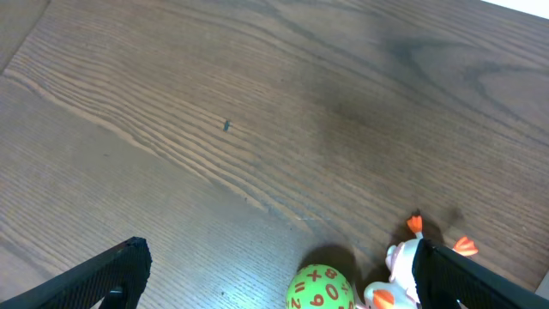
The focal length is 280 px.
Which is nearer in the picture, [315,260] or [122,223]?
[315,260]

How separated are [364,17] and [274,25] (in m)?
0.121

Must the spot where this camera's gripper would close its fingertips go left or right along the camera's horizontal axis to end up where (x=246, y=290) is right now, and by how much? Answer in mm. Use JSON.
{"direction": "left", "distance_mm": 33}

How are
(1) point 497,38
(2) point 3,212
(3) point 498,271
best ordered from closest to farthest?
1. (3) point 498,271
2. (1) point 497,38
3. (2) point 3,212

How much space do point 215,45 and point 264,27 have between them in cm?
7.2

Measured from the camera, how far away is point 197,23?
395 millimetres

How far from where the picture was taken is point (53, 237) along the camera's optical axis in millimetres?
355

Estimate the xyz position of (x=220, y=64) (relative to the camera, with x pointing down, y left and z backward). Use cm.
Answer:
(-12.2, 7.6, -37.7)

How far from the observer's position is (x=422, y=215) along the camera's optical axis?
0.305 metres

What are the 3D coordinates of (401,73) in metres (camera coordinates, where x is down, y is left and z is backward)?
(-0.101, -0.154, -0.342)

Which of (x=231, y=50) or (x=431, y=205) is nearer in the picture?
(x=431, y=205)

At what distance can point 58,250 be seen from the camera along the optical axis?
0.350 metres

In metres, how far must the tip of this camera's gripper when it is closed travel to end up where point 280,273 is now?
0.238

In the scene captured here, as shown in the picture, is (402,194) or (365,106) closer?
(402,194)

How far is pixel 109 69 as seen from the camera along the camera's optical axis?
15.66 inches

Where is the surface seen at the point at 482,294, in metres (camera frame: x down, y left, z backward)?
(0.033, -0.049, -0.065)

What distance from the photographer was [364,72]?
13.72 inches

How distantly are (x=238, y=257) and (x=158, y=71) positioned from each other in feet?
0.894

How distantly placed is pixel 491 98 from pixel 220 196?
13.41 inches

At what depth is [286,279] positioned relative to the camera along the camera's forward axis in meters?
0.310

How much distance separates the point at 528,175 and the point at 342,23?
0.916ft

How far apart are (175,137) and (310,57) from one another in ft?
0.673

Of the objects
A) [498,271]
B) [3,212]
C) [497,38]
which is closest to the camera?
[498,271]

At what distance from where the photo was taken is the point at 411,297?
0.252 m

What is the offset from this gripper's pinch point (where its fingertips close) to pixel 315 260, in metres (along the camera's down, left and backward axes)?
(0.084, -0.044, -0.215)

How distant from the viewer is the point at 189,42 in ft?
1.280

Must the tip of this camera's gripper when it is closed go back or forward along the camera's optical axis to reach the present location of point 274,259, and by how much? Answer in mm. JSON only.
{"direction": "forward", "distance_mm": 221}
